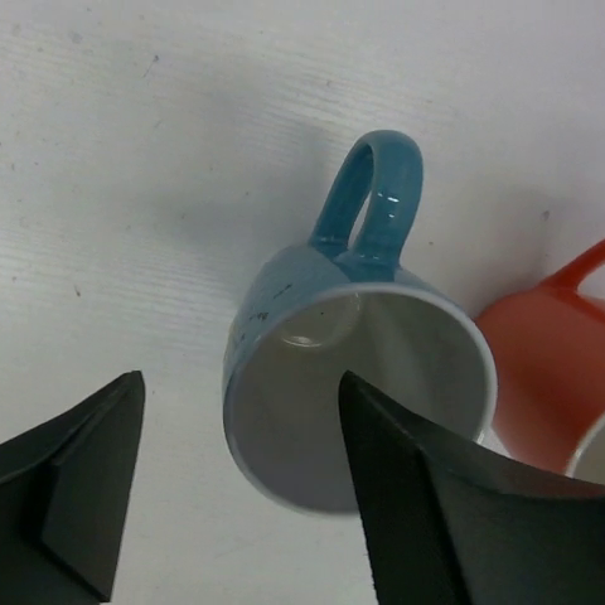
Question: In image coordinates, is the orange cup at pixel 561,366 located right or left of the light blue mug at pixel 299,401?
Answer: right

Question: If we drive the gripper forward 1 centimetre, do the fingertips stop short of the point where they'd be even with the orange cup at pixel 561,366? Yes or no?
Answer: yes

